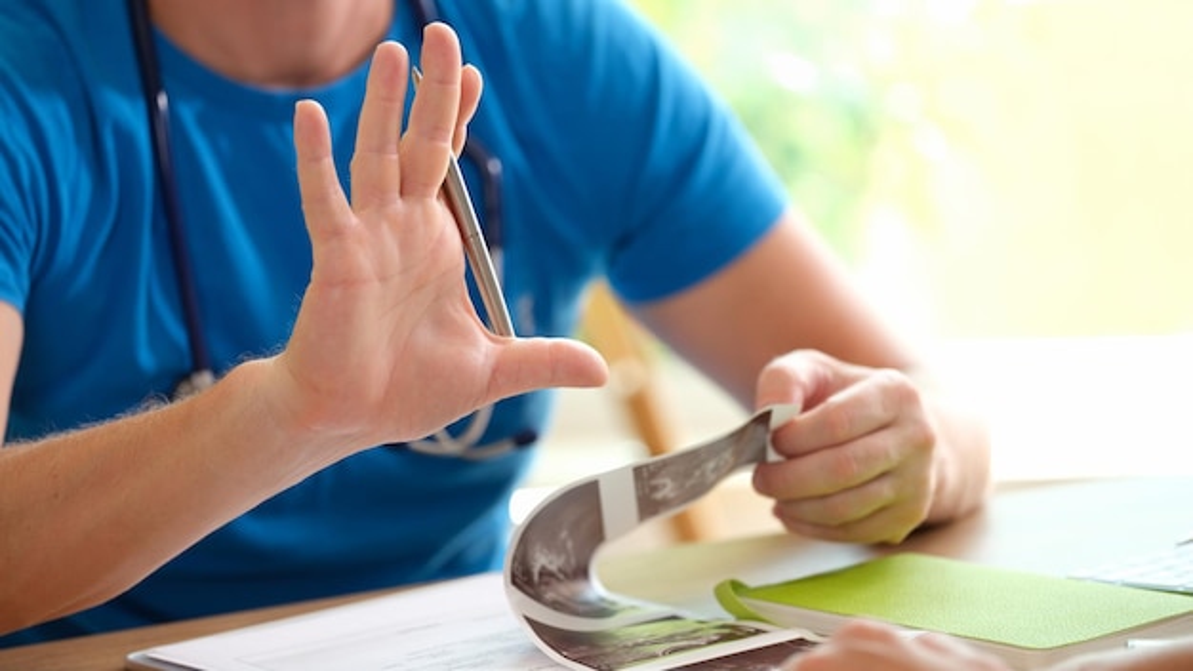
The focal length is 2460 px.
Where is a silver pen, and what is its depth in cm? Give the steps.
Pixel: (473, 243)
Edge pixels: (416, 67), (505, 336)
Span in pixels = √((505 − 416)² + (336 − 67)²) = 283 px
True span ≈ 13.0 cm
Depth = focal length × true span ÷ span in pixels = 2460 × 13.0 ÷ 283 = 113.0 cm
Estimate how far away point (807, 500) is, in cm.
130.1
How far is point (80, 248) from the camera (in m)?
1.39
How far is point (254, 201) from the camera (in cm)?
145.5
